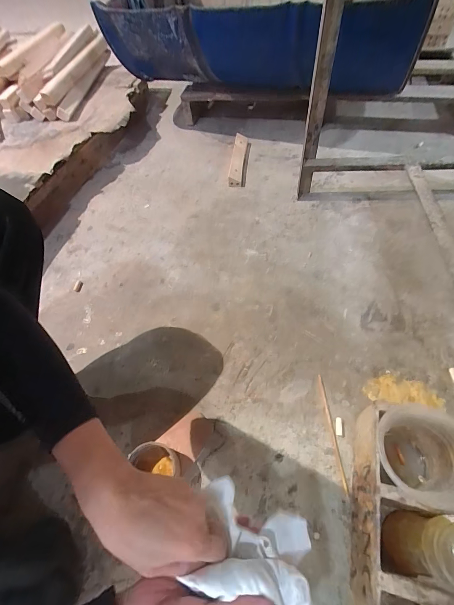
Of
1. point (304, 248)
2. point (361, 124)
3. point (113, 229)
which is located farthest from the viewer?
point (361, 124)

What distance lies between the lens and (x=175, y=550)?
0.252 meters

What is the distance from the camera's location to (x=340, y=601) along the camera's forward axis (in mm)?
402

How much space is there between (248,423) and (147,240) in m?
0.552

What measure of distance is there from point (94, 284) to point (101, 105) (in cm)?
77.9

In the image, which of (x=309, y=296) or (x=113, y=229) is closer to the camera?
(x=309, y=296)

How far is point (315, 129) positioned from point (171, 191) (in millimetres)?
490

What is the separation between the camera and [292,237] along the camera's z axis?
79.8 cm

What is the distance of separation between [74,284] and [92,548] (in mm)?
559

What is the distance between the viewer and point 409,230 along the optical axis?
2.612 ft

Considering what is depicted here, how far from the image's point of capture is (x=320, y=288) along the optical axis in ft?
2.301

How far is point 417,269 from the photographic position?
0.716 metres

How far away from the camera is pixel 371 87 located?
3.054 ft

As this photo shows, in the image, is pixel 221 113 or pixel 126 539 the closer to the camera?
pixel 126 539

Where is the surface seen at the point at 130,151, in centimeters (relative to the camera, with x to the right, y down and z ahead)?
(-39.3, -61.4, 119.7)

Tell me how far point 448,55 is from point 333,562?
6.195 feet

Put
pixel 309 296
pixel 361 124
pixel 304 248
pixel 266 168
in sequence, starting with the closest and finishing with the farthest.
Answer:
pixel 309 296 → pixel 304 248 → pixel 266 168 → pixel 361 124

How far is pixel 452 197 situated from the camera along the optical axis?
86.5 centimetres

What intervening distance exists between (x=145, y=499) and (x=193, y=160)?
1.066 m

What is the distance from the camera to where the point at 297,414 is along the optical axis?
1.771 ft

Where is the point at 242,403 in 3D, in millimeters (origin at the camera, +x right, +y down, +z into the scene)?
(29, 191, 558)

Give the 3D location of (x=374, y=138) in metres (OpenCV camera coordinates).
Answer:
(0.534, -0.594, 1.068)

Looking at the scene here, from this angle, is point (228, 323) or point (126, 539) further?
point (228, 323)
